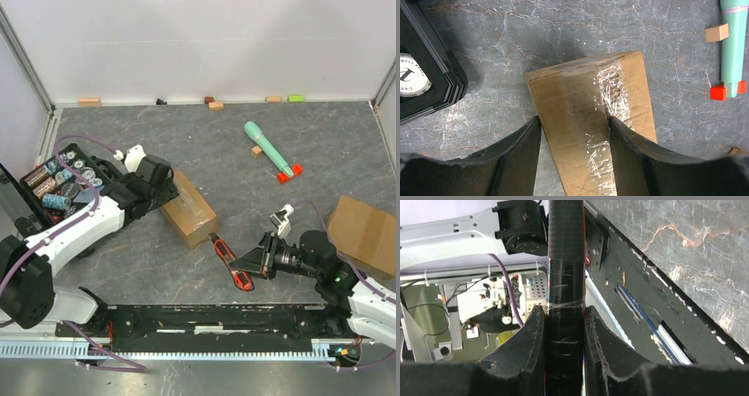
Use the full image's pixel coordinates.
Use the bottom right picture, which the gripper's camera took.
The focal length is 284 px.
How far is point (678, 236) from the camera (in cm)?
26.6
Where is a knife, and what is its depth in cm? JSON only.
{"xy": [564, 253], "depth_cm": 12.5}
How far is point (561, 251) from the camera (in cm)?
12.5
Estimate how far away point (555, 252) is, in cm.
12.5
